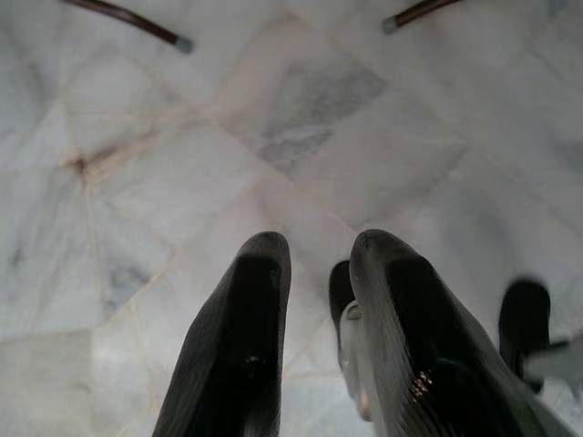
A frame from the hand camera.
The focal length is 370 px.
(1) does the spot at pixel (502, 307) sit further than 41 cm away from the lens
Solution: Yes
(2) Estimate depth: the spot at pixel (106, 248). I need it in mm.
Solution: ~668 mm
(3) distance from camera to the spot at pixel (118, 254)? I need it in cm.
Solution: ~66.5 cm
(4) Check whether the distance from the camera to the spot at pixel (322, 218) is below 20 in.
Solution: No
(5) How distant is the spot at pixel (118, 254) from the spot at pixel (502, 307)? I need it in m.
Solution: ~0.661 m
